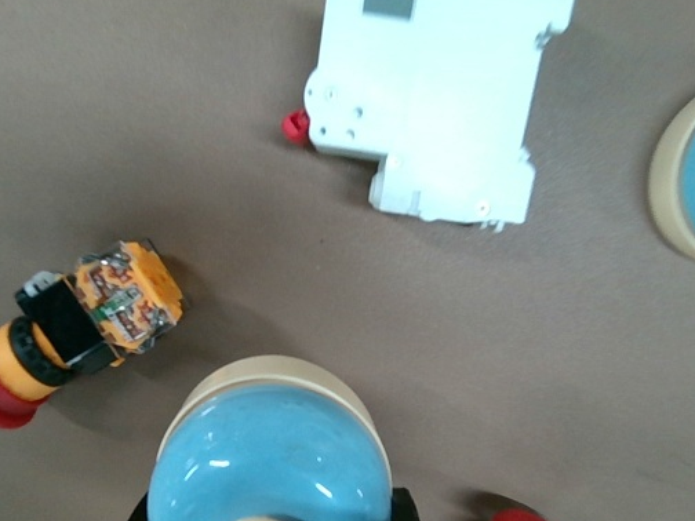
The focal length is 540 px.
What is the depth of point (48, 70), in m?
0.18
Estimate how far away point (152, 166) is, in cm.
19.0
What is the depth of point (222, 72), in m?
0.18
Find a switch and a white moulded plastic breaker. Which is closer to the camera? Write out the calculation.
Switch: at (75, 331), depth ≈ 17.5 cm
White moulded plastic breaker: at (440, 95), depth ≈ 14.8 cm
Compare the depths: 14.8 < 17.5
Closer to the camera: white moulded plastic breaker
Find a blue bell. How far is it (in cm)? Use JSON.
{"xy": [269, 506], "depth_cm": 11.3}
